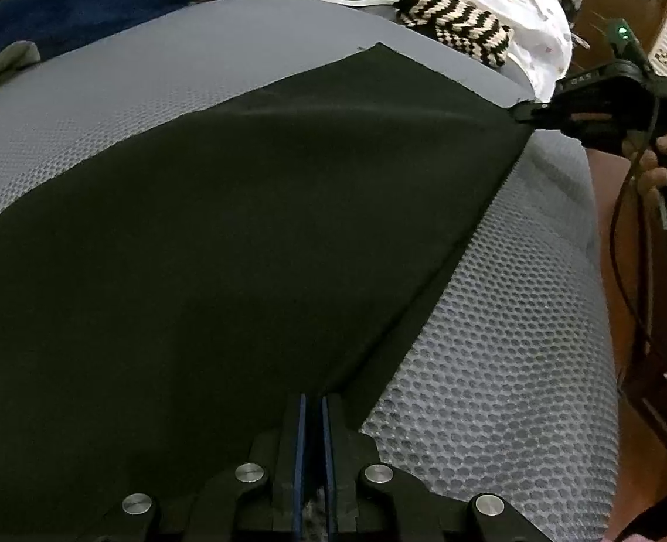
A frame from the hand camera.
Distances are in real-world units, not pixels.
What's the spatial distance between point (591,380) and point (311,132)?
Roughly 23.3 cm

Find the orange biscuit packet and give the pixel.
Not in view

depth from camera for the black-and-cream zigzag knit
Roughly 61.3 cm

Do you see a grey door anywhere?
Nope

